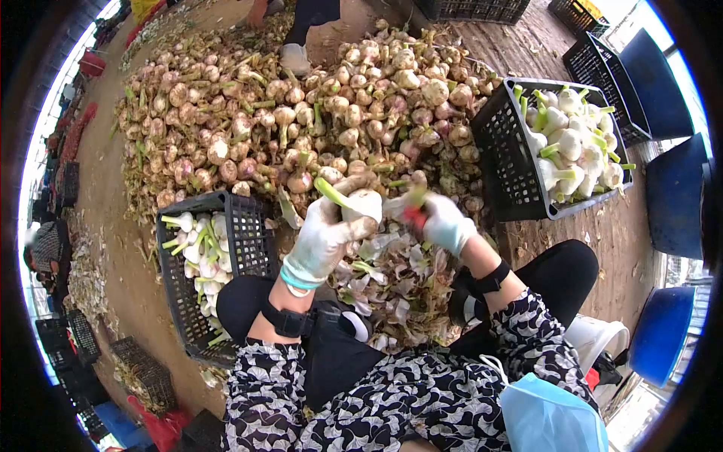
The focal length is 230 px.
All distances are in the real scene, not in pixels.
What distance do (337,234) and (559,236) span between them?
677 millimetres

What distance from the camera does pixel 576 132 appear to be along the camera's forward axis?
27.1 centimetres

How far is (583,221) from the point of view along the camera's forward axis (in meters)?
0.50

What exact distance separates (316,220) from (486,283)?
0.831 ft

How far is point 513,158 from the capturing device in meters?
0.42

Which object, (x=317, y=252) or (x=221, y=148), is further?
(x=221, y=148)

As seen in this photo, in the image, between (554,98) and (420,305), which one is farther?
(420,305)

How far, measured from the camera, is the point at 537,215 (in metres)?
0.37

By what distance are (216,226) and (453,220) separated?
0.57 m

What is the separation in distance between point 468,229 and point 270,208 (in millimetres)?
538

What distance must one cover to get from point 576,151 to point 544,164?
0.08 m

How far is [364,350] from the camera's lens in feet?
1.29

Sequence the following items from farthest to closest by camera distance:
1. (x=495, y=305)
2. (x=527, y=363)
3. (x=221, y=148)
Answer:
(x=221, y=148) > (x=495, y=305) > (x=527, y=363)

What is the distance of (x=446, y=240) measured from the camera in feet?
1.05

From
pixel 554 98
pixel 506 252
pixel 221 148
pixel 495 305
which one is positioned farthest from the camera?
pixel 506 252

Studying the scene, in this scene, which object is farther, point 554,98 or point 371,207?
point 554,98

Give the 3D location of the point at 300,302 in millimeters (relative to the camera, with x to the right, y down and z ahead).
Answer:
(-80, 106, 266)

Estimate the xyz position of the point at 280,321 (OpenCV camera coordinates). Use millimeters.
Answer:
(-104, 129, 252)

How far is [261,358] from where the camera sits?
23.2 centimetres

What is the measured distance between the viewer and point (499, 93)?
1.238 feet

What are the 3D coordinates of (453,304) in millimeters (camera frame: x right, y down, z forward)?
(250, 246, 590)

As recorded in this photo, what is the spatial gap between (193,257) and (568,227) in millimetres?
1093

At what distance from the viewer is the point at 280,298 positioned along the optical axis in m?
0.26
